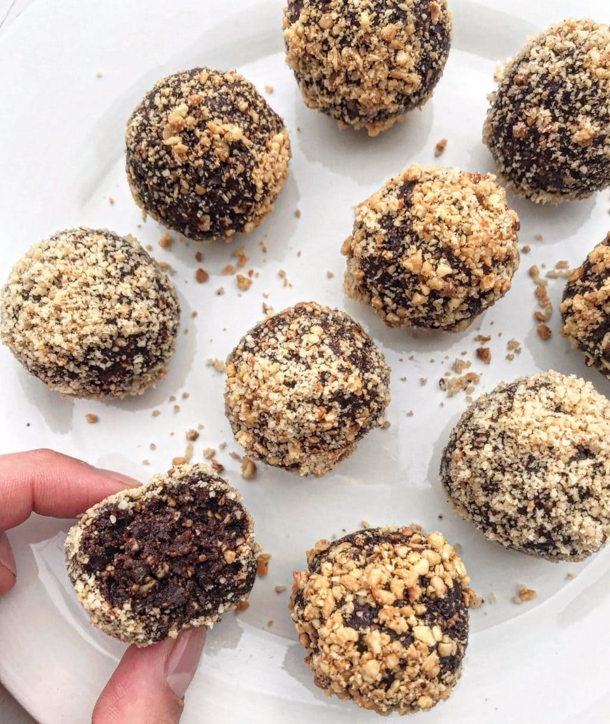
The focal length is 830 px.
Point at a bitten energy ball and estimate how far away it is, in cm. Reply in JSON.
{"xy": [163, 556], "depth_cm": 15.3}
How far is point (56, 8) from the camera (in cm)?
18.3
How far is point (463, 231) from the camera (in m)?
0.15
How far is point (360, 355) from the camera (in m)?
0.16
